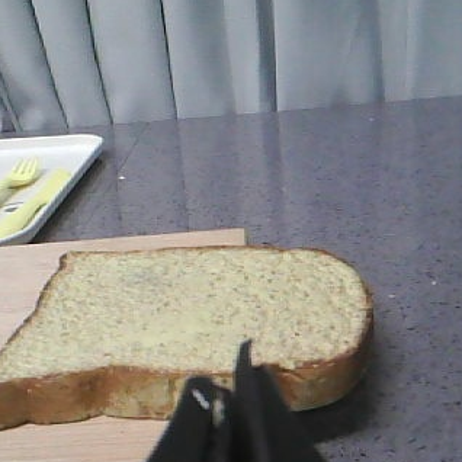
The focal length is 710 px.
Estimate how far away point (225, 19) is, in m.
0.744
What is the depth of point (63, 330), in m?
0.282
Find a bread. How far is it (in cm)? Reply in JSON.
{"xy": [185, 323], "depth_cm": 27.6}
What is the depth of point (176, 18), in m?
0.730
